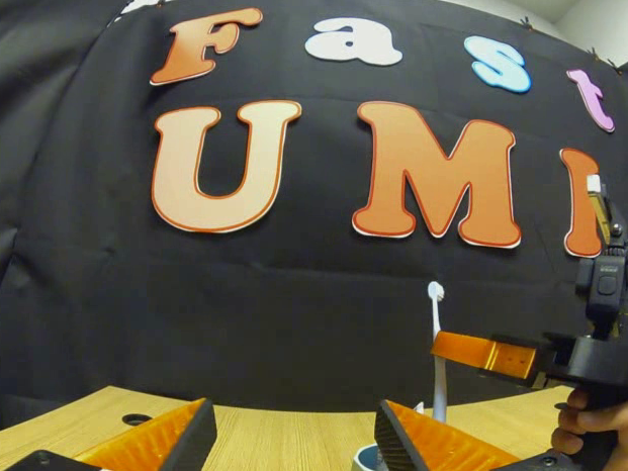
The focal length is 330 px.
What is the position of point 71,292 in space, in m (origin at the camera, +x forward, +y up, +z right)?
(0.543, -0.127, -0.521)

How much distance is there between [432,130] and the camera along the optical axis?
0.667 metres

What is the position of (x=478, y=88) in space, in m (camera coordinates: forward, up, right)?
(0.705, 0.457, 0.445)

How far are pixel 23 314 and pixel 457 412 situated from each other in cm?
97.4

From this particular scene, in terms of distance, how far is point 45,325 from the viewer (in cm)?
49.3

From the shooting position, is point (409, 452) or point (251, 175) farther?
point (251, 175)

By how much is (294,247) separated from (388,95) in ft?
1.522

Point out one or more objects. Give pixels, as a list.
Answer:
- toothbrush (440, 393)

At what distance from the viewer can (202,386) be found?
1.802 feet

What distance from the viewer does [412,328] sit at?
0.589 m

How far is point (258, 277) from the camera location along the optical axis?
23.72 inches

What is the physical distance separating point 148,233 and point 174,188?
12.3 cm

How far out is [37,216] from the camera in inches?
21.71

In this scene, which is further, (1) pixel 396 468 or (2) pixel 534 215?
(2) pixel 534 215

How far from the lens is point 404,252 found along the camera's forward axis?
0.612 metres

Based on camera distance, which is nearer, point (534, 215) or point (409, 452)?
point (409, 452)

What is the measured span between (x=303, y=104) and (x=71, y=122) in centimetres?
62.6

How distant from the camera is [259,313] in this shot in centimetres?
58.6
